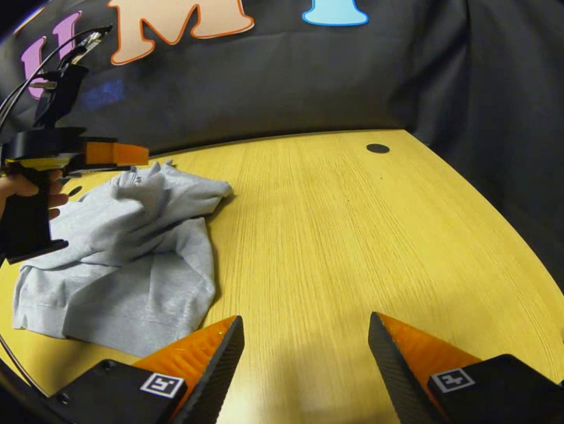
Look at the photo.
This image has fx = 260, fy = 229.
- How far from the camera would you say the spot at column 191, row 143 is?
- about 0.659 m
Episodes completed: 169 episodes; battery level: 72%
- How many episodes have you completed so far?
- I have completed 169 episodes.
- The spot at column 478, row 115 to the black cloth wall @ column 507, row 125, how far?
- about 0.126 m
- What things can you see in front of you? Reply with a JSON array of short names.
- ["grey garment", "wooden tabletop", "black cloth backdrop", "colourful letters", "second hand-held gripper", "hand", "your gripper fingers"]
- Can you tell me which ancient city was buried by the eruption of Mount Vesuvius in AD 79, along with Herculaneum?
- Pompeii was buried by that eruption.
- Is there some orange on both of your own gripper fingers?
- Yes, on both.
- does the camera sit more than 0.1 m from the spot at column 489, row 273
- yes
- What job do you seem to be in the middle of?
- Probably folding a grey garment.
